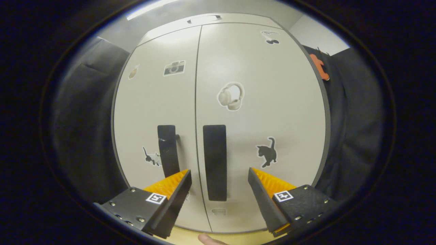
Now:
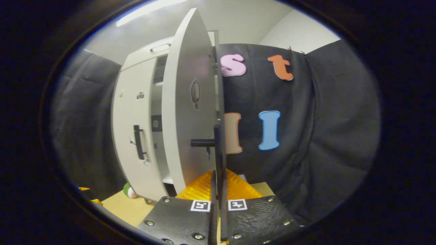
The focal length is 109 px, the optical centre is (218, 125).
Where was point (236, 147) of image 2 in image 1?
hidden
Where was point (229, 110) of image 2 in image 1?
hidden
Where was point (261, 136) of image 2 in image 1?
hidden
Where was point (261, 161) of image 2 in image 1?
hidden
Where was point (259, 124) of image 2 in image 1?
hidden
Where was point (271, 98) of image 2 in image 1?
hidden
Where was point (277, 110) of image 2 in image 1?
hidden
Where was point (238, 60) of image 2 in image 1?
hidden
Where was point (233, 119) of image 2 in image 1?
hidden
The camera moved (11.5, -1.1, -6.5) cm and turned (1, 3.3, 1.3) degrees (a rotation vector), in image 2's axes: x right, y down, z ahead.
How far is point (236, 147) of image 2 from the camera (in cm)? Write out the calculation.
In image 1: hidden, so can't triangulate
Estimated depth ≈ 75.2 cm
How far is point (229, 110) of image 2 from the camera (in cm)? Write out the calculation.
In image 1: hidden, so can't triangulate
Estimated depth ≈ 74.4 cm
